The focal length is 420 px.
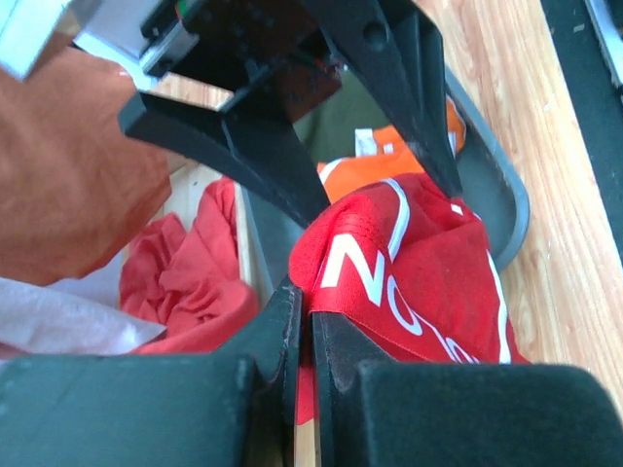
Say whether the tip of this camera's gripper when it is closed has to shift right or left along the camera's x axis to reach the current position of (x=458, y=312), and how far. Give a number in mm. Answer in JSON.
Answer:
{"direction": "right", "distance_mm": 63}

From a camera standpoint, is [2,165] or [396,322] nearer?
[396,322]

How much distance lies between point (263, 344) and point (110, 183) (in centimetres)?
40.3

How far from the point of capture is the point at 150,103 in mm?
166

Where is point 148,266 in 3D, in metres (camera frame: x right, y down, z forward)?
(-0.233, 0.047, 0.598)

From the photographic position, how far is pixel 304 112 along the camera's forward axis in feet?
0.76

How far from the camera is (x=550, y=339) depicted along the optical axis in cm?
33.2

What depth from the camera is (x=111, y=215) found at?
0.46 meters

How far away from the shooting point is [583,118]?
369mm

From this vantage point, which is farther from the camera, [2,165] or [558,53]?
[558,53]

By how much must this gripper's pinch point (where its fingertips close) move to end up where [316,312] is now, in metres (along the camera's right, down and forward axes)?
(0.003, 0.001, -0.039)

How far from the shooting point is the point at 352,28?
0.14 metres

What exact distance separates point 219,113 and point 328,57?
60 mm

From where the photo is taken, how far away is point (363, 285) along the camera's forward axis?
0.391 feet

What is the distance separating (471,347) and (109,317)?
243mm

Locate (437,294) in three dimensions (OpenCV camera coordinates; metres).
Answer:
(0.050, 0.024, 0.168)

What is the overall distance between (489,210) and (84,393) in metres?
0.40

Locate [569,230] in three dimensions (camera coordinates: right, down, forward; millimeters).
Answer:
(214, -3, 346)

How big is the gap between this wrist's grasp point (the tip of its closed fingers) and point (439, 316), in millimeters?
56

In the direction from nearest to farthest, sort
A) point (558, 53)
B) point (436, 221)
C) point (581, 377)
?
point (581, 377), point (436, 221), point (558, 53)

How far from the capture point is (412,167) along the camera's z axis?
38.7 cm

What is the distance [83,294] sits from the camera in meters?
0.68

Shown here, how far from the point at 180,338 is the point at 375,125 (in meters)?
0.28

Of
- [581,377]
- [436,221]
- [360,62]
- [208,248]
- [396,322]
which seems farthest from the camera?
[208,248]

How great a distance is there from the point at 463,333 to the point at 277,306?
0.10 m

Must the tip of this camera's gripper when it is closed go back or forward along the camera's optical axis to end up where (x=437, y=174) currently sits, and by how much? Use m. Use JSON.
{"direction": "forward", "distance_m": 0.026}
